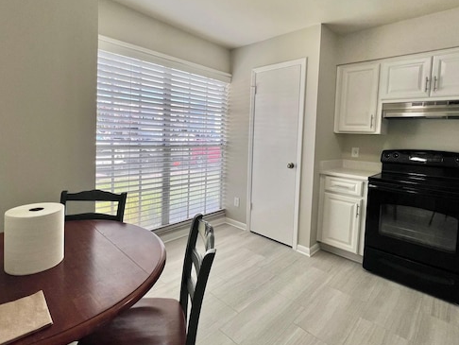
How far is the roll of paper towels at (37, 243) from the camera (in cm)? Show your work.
Opposite edges: (33, 203), (33, 274)
Real size ≈ 25.0 cm
Size in pixels = 274 - 203 = 71 px
Focal length ≈ 240 px
Distance from the camera = focal length * real size / size in pixels = 240 * 25.0 / 71 = 84.5 cm
